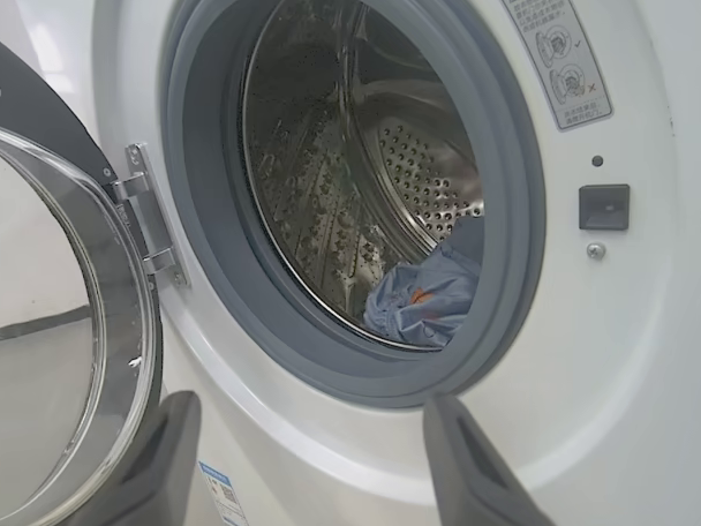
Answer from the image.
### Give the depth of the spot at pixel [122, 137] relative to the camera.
543 mm

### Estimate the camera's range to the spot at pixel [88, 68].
513 mm

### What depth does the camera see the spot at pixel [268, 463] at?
585 mm

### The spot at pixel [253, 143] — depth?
580 mm

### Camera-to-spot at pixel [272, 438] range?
554 mm

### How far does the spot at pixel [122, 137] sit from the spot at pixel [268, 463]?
360 mm

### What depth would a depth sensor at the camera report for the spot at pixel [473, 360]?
378 mm

